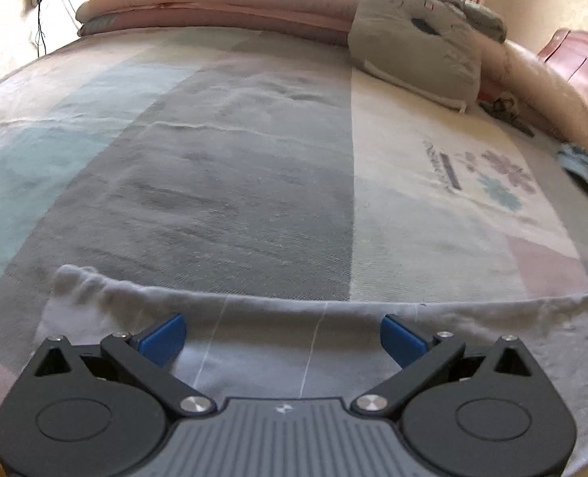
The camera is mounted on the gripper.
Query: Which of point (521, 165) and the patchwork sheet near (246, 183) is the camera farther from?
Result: Point (521, 165)
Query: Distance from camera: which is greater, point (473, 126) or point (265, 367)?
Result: Point (473, 126)
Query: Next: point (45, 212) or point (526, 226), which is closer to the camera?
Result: Point (45, 212)
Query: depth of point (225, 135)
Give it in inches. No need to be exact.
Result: 11 in
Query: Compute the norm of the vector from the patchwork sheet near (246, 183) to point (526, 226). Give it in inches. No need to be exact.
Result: 12 in
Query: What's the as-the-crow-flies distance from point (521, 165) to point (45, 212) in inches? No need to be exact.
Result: 25 in
